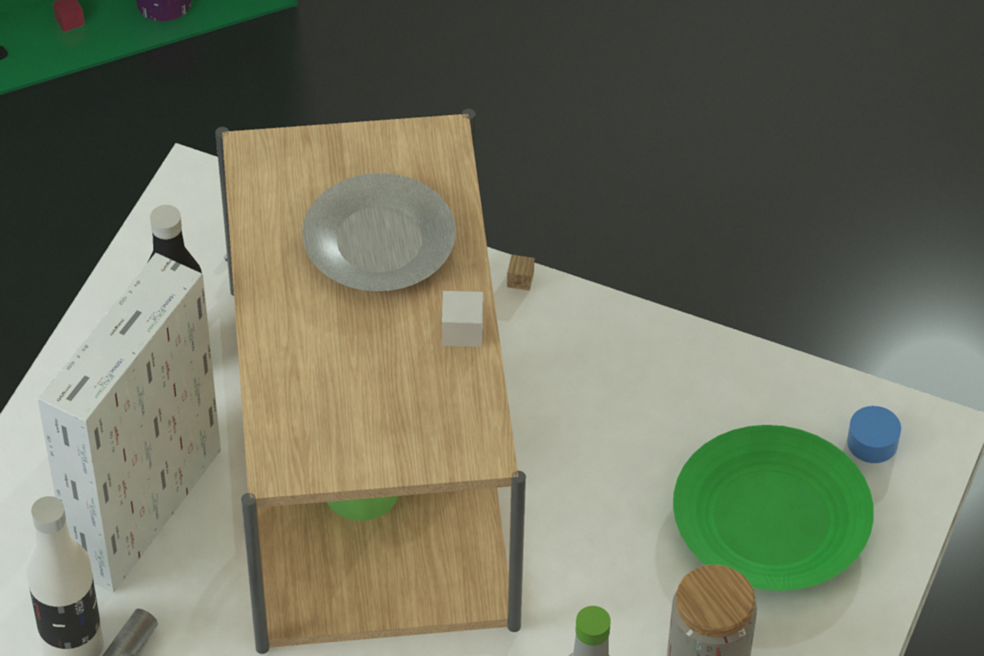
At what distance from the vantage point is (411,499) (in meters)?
3.05

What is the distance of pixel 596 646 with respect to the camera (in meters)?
2.64

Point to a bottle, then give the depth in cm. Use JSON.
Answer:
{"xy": [61, 586], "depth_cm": 283.1}

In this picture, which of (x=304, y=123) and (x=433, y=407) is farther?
(x=304, y=123)

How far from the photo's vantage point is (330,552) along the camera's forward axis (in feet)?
9.88

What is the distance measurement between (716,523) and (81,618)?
63.9cm

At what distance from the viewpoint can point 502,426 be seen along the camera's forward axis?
281.2 centimetres

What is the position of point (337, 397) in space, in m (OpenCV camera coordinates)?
(-0.143, 0.064, 2.831)

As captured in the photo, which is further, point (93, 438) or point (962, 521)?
point (962, 521)

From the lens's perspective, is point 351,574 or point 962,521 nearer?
point 351,574

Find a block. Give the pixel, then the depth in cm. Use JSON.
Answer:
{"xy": [462, 319], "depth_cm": 284.1}

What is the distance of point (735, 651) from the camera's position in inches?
112.85

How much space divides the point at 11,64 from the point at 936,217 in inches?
53.19

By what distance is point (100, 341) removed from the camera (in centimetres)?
282.7

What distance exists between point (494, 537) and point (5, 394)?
1.25 metres

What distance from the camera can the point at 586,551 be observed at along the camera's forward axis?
9.954 feet

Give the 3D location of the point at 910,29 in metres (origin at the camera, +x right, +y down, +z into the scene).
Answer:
(0.618, -0.441, 4.516)

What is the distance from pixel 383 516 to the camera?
303.9 centimetres

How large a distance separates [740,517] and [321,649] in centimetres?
44.1
